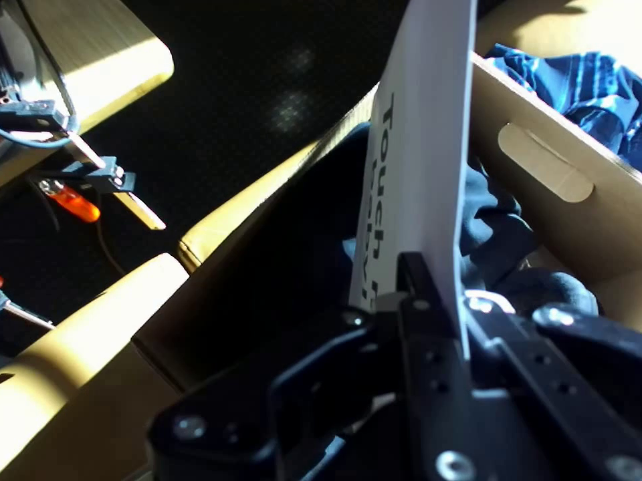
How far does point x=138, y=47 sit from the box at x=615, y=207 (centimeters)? 49.6 cm.
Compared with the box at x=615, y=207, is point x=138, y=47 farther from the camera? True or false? True.
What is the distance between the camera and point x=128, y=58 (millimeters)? 509 mm.
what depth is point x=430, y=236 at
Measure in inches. 5.9 in.
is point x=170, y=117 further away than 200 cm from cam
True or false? False.
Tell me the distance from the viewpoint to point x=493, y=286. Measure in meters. 0.483 m.
